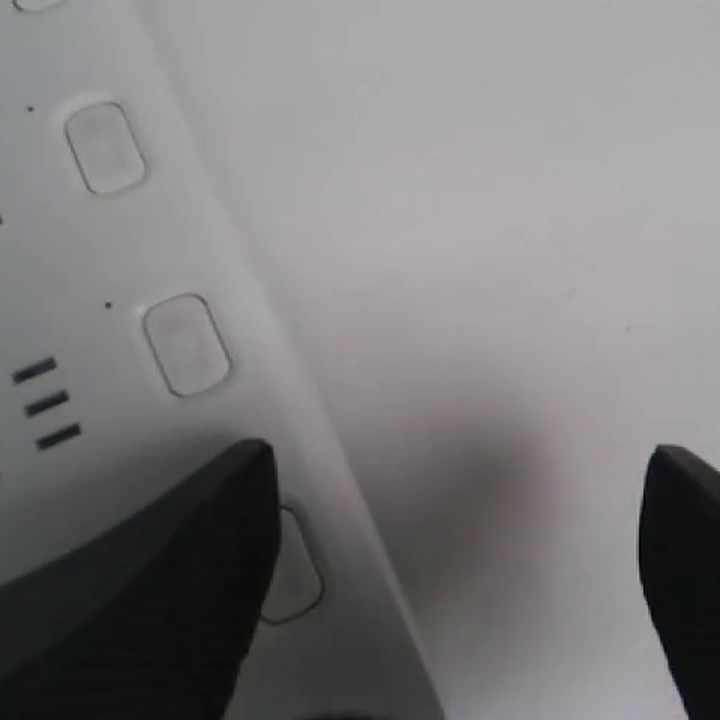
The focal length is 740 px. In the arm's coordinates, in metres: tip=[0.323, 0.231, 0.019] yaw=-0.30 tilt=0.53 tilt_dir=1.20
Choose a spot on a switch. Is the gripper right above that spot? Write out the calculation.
Switch: pixel (180, 330)
Where the gripper would land: (448, 517)
Gap right in the image ≈ -0.049 m
Gap up in the image ≈ 0.034 m
Image right, in the arm's axes = (cos(yaw), sin(yaw)) = (cos(-0.30), sin(-0.30)) = (0.955, -0.296)
Image up, in the arm's axes = (-sin(yaw), cos(yaw)) = (0.296, 0.955)
Move = gap right · image right + gap up · image up = -0.049 · (0.955, -0.296) + 0.034 · (0.296, 0.955) = (-0.037, 0.047) m
Target = tip + move = (0.323, 0.231) + (-0.037, 0.047) = (0.286, 0.278) m
Distance to move = √((-0.037)² + 0.047²) = 0.060 m
Lined up (within 0.02 m)? 0.060 ≥ 0.02, so no
